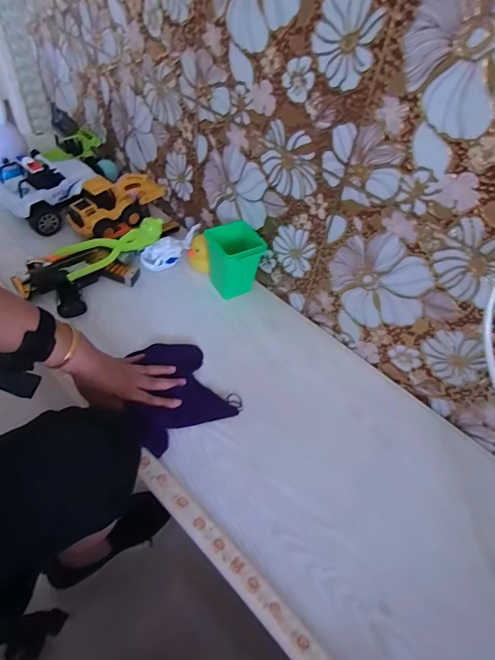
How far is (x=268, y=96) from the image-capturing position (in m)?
0.543

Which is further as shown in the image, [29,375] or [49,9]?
[49,9]

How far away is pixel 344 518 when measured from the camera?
504mm

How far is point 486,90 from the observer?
1.223 ft

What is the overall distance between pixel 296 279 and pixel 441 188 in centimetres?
29.1

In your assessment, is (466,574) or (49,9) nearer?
(466,574)

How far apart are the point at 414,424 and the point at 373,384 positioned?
8.4 cm

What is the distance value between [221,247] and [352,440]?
0.375m

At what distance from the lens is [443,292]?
0.508 metres

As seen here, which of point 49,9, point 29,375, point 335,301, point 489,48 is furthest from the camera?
point 49,9

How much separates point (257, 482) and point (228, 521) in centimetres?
6.5

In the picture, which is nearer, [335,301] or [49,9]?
[335,301]

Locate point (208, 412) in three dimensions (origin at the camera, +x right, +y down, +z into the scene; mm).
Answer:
(-58, 123, 579)

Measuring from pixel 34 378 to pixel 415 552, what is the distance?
1.653 ft

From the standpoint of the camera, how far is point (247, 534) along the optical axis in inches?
19.00

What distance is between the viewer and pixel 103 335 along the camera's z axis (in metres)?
0.660

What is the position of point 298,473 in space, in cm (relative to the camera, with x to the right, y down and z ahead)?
(7.1, 19.9, 54.2)

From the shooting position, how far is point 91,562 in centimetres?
65.3

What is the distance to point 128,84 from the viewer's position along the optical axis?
0.745m

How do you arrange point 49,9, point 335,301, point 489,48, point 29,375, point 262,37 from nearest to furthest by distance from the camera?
point 489,48, point 29,375, point 262,37, point 335,301, point 49,9

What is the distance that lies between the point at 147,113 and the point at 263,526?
2.426ft

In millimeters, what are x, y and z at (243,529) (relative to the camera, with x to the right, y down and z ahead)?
(-5, 248, 486)

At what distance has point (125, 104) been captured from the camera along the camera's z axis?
0.779 meters
